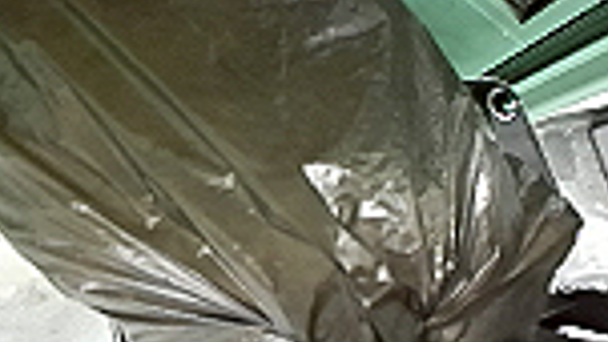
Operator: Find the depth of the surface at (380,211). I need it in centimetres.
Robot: About 13.4 centimetres
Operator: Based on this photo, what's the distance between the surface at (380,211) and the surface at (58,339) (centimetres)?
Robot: About 79.7 centimetres
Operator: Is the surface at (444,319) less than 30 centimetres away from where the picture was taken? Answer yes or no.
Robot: Yes
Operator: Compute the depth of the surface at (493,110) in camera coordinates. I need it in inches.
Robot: About 23.2 inches
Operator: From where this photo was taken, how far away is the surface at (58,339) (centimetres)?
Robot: About 68.3 centimetres
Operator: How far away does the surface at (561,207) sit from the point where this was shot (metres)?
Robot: About 0.181 metres
